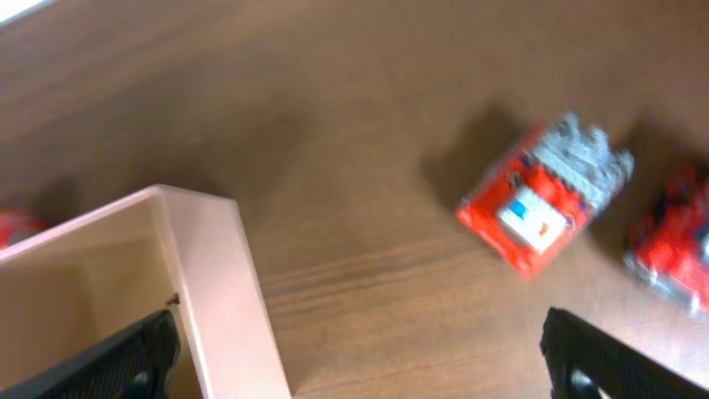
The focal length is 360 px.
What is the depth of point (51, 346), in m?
0.31
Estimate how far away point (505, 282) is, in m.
0.28
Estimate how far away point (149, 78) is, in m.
0.38
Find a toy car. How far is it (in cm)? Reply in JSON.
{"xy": [552, 184], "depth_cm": 22.2}
